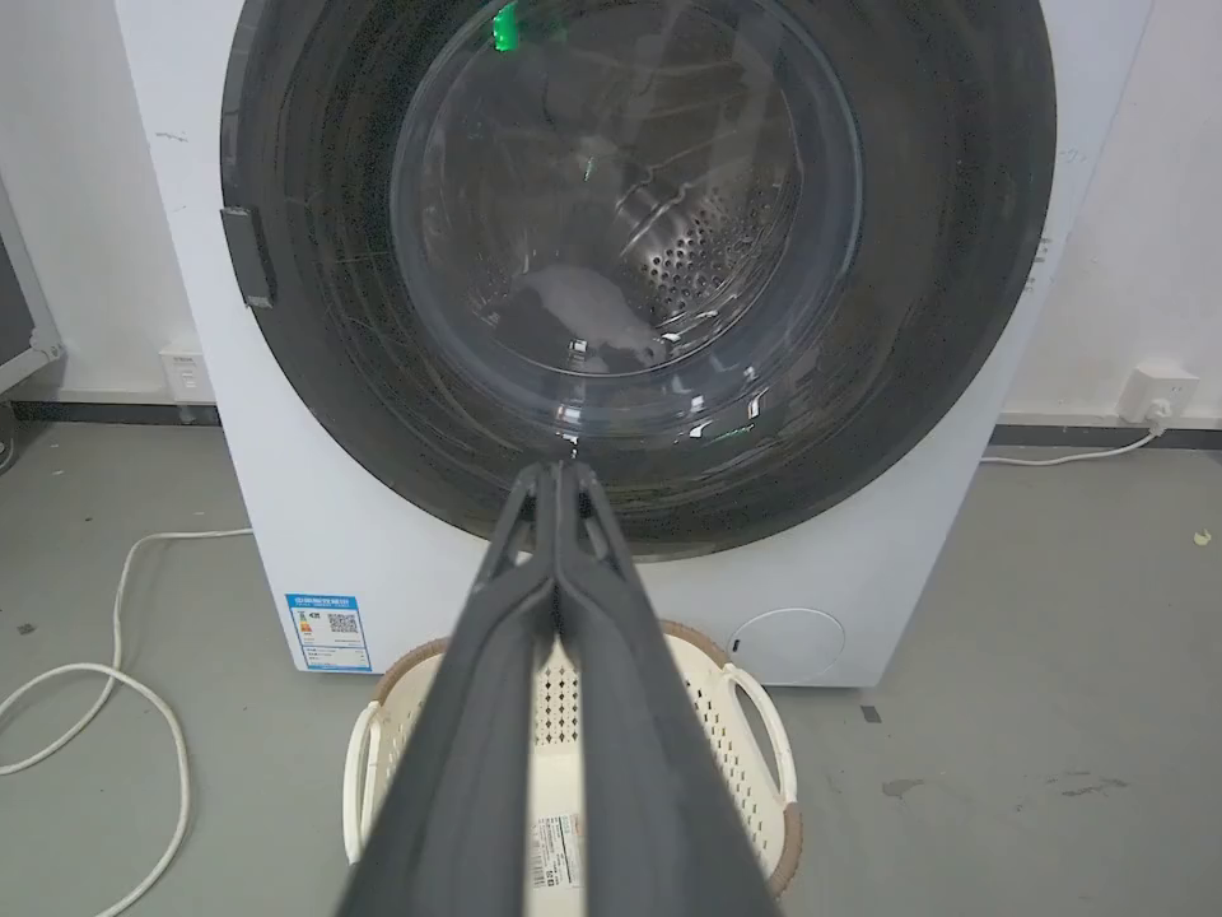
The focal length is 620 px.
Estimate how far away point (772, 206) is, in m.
0.430
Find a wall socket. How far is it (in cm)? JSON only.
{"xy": [1160, 383], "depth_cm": 102.1}
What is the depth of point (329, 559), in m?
0.565
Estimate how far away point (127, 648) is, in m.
0.712
